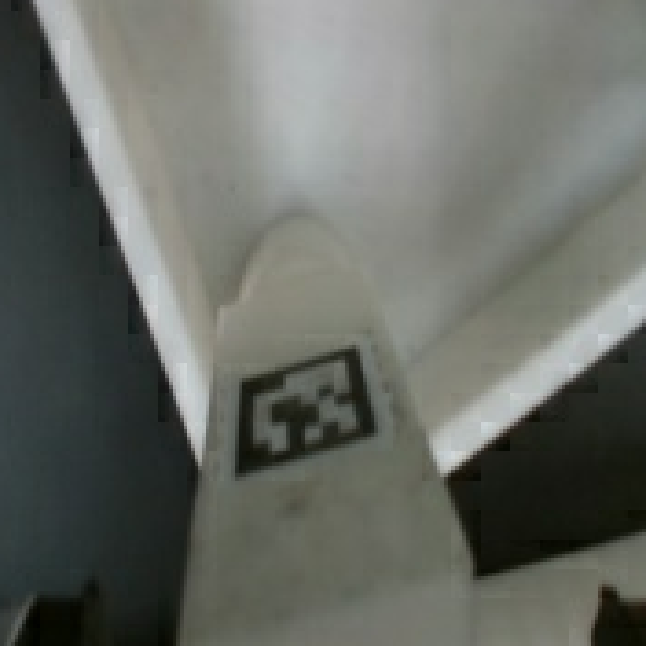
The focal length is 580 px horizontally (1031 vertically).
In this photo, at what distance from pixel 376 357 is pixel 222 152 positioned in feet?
0.214

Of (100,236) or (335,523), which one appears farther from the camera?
(100,236)

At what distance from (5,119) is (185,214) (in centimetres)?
4.5

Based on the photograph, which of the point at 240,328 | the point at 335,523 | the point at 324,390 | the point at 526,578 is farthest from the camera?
the point at 526,578

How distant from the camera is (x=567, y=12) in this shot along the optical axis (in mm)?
142

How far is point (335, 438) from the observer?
77 mm

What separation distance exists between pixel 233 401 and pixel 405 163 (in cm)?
7.1

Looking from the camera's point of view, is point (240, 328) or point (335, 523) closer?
point (335, 523)

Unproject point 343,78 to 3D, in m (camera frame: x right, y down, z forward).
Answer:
(0.005, -0.033, 0.140)

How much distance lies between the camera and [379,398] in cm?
8.2

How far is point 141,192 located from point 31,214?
0.043 meters

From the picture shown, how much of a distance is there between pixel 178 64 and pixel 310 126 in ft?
0.106

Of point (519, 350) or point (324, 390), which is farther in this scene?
point (519, 350)

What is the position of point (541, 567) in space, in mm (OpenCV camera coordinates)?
(63, 39, 168)

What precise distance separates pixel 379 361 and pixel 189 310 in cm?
5.5

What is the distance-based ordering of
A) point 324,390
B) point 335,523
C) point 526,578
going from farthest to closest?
point 526,578, point 324,390, point 335,523

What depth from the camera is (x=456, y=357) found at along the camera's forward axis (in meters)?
0.148

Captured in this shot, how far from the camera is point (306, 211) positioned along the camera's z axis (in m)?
0.145

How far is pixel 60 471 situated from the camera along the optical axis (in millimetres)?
155

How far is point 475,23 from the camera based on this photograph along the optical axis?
0.140 metres

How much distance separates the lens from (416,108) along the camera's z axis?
14.3 cm

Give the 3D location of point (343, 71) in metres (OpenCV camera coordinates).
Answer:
(0.005, -0.034, 0.140)

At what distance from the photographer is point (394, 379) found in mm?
85
